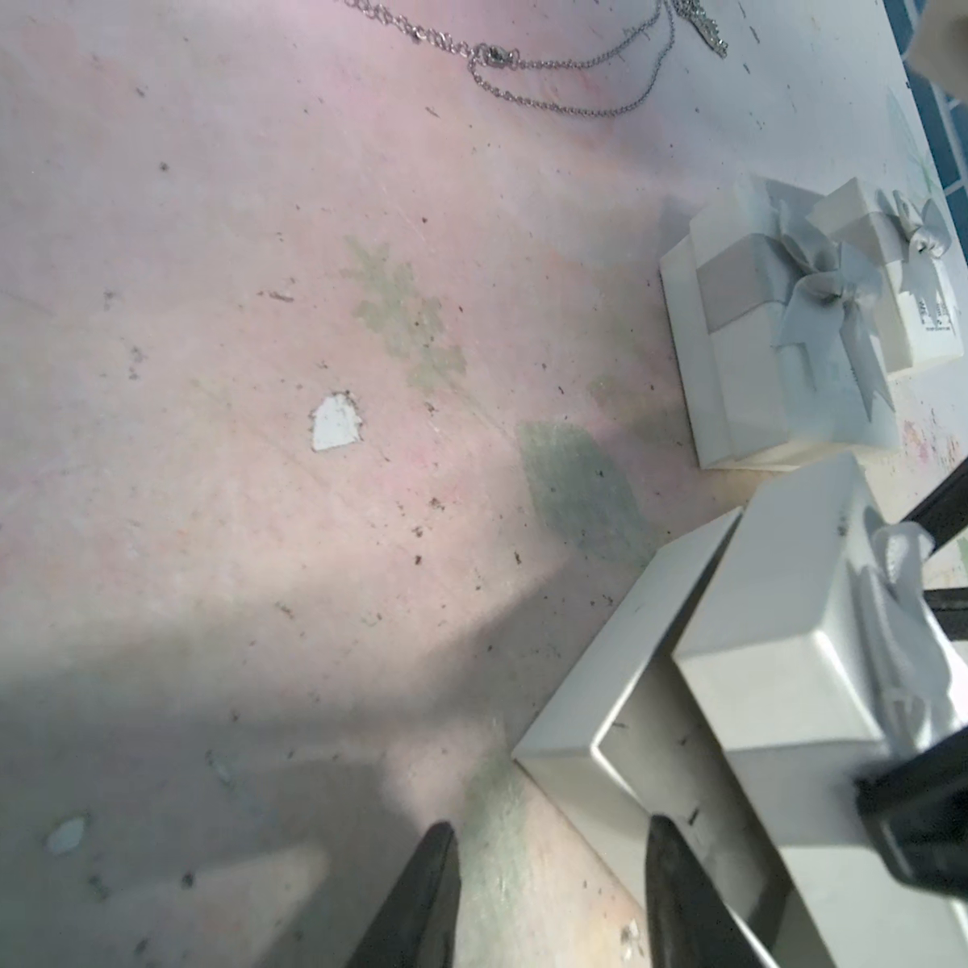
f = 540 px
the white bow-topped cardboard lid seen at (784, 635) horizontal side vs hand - right
